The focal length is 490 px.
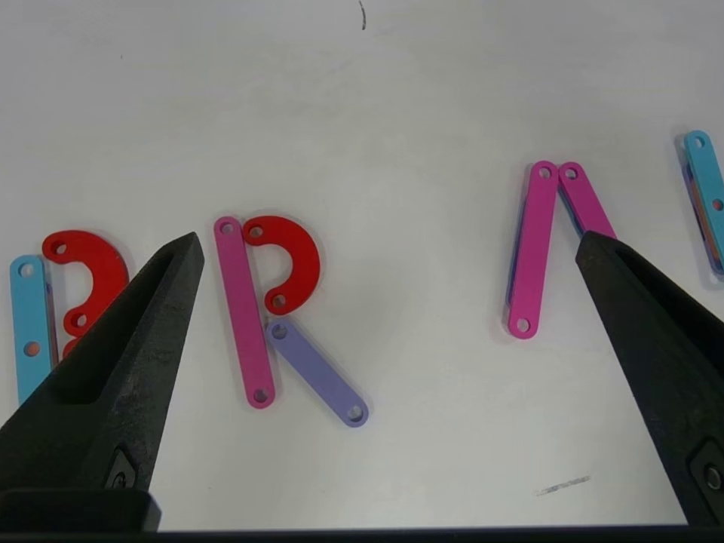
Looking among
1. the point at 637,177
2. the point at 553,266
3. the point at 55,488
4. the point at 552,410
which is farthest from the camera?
the point at 637,177

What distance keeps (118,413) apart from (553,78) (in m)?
0.415

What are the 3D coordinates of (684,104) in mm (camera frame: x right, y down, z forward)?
(265, -137, 398)

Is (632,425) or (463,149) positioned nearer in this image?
(632,425)

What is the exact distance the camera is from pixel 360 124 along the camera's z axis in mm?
368

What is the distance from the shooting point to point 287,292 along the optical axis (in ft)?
1.078

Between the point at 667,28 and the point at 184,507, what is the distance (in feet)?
1.736

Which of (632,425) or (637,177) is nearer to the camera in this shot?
(632,425)

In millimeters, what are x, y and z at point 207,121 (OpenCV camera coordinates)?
(-115, -111, 359)

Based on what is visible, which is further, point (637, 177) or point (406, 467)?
point (637, 177)

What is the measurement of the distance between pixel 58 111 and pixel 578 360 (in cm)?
41.5

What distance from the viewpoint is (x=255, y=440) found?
1.010ft

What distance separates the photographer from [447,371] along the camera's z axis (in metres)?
0.328

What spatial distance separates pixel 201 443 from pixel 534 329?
0.750 ft

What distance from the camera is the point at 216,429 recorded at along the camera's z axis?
30.7 centimetres

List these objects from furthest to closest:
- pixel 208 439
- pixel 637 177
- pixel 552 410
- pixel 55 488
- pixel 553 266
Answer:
pixel 637 177 > pixel 553 266 > pixel 552 410 > pixel 208 439 > pixel 55 488

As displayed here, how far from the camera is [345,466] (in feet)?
1.013

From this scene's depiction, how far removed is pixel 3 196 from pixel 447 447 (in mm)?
349

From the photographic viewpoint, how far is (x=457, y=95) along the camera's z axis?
38.4 cm

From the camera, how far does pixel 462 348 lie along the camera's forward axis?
1.090ft

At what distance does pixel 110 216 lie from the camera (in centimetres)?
33.4

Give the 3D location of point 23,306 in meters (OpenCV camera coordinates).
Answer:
(-0.214, 0.022, 0.302)

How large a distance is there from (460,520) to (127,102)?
1.224 feet
